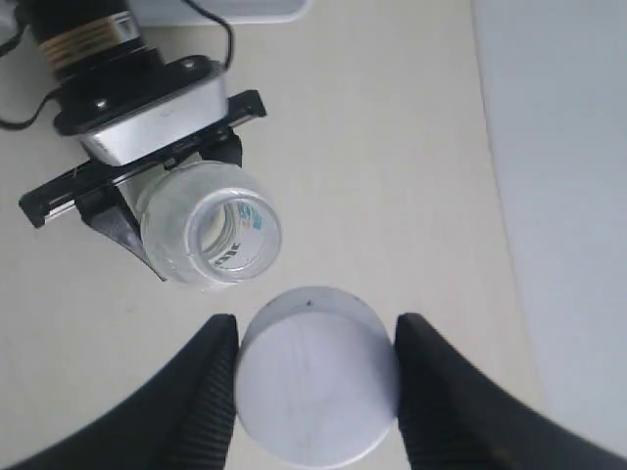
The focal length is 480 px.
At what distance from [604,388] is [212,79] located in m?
0.504

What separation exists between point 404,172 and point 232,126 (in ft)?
0.727

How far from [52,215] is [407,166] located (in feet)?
1.080

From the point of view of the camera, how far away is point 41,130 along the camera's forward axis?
1.165 ft

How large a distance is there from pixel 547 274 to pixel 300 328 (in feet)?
1.631

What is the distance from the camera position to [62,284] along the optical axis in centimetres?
36.6

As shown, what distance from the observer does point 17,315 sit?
35.4 centimetres

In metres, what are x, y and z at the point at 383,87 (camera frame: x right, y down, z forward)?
(0.071, -0.127, 0.481)

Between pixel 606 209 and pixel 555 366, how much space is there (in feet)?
0.698

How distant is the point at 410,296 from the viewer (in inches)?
19.99

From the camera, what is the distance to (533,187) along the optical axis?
1.676 ft

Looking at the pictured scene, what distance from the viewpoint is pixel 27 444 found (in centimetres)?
35.8

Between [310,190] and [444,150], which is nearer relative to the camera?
[310,190]

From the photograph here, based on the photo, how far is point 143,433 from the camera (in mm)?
70

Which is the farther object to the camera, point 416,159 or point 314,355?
point 416,159

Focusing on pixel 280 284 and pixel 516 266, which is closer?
pixel 280 284

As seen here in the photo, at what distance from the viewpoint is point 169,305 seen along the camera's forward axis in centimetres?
40.1

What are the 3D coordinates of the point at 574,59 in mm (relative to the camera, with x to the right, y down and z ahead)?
(233, -139, 434)

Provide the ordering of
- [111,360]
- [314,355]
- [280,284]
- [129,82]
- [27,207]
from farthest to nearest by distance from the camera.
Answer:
[280,284] → [111,360] → [27,207] → [129,82] → [314,355]

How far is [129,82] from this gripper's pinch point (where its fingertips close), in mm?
186

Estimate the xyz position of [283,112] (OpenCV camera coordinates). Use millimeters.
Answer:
(-26, -93, 436)

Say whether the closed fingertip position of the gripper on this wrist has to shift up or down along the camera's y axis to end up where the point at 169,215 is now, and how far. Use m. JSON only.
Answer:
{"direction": "up", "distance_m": 0.033}

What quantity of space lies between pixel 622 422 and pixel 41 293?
1.827ft

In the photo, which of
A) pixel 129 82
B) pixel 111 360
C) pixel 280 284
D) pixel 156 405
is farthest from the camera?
pixel 280 284

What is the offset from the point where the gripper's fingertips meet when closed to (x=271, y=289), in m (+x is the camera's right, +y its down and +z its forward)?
(-0.038, 0.034, 0.319)

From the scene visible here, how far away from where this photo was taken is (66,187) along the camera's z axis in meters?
0.303

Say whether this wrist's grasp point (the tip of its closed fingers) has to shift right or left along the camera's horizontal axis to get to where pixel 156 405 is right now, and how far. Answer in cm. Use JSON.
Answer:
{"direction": "left", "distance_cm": 2.6}
